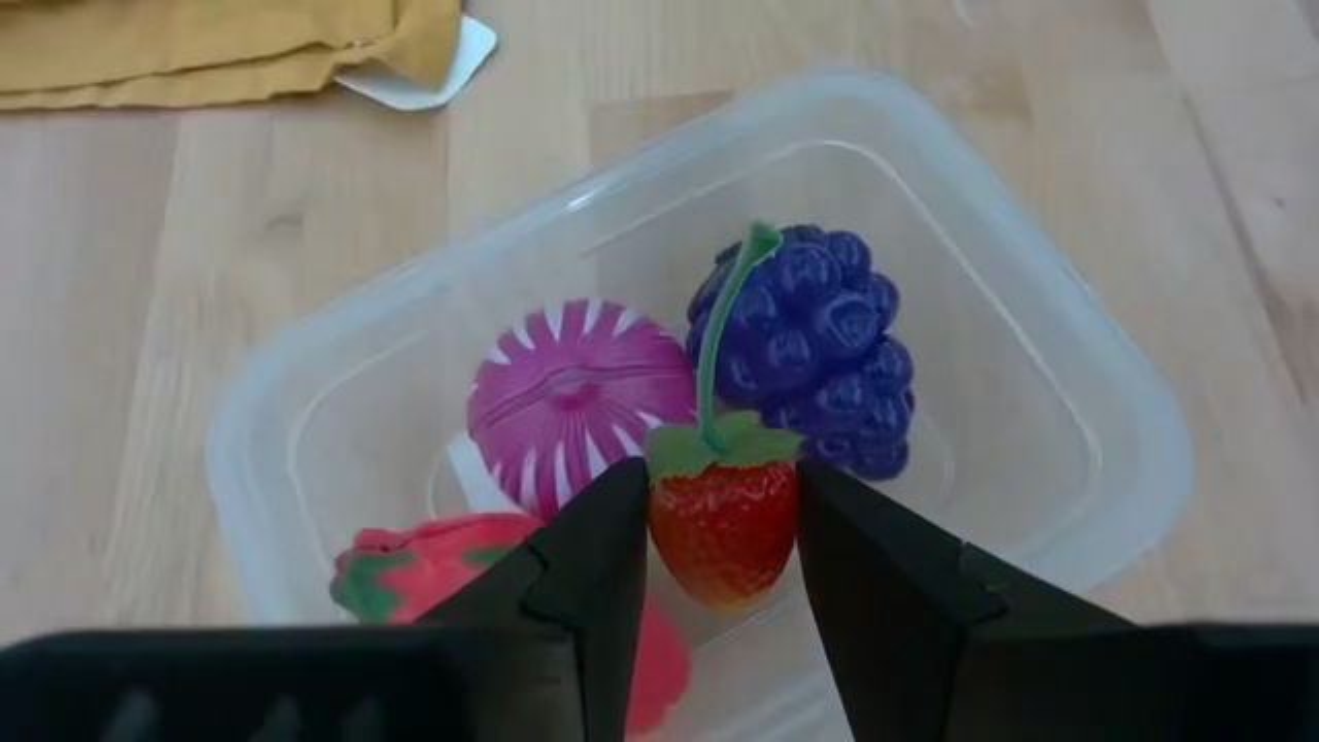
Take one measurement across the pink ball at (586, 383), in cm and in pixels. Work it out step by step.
True span ≈ 4.9 cm
Endpoints: (483, 453), (664, 332)
Apparent span = √((664 - 483)² + (453 - 332)²) = 218 px
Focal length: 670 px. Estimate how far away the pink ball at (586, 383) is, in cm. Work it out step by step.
Distance = focal length · true span / apparent span = 670 · 4.9 / 218 = 15.1 cm
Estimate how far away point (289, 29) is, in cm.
23.2
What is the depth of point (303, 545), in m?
0.182
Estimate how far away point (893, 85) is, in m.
0.217
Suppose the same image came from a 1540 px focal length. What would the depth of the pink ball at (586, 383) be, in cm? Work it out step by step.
Distance = focal length · true span / apparent span = 1540 · 4.9 / 218 = 34.6 cm
